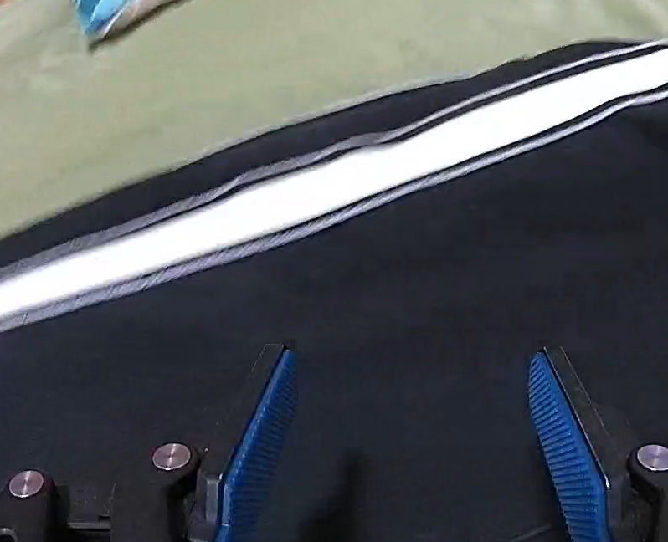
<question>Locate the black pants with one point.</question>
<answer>column 404, row 293</answer>
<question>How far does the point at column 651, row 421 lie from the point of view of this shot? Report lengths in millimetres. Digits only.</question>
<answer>141</answer>
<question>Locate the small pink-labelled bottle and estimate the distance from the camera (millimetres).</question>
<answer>Can't see any small pink-labelled bottle.</answer>
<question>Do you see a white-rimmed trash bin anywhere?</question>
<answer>No.</answer>
